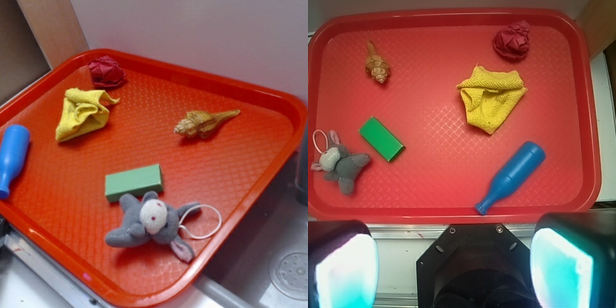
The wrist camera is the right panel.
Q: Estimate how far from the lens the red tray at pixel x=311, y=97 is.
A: 289 mm
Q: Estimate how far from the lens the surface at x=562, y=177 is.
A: 293 mm
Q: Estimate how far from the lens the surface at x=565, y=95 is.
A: 307 mm
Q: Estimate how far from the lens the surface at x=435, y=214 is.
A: 277 mm
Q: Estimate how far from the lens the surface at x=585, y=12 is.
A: 300 mm
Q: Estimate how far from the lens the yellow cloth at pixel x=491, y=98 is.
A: 284 mm
